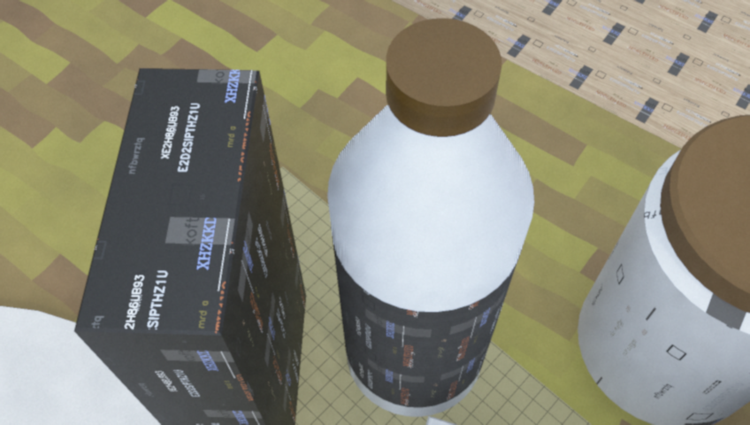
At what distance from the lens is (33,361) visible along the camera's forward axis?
0.363 metres

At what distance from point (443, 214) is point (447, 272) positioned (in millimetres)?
21

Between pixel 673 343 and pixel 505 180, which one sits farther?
pixel 673 343

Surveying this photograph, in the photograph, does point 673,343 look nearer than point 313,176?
Yes

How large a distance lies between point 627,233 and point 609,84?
1.379 meters

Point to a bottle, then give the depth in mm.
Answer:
(428, 221), 222 mm

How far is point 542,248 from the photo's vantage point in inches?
15.99

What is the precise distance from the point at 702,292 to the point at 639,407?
0.104 m

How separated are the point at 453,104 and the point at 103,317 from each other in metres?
0.106

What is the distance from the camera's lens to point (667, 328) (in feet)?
0.933

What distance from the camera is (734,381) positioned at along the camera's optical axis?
29.2 cm

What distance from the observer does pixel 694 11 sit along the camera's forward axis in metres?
1.701

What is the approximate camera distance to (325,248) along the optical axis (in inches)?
15.98

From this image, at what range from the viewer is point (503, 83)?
46.4cm

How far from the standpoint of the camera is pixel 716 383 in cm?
29.7

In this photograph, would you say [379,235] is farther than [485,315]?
No

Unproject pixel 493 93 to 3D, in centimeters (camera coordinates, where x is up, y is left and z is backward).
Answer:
(3.1, -3.1, -19.6)

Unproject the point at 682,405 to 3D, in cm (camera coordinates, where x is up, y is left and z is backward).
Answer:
(-8.2, -13.1, -32.4)
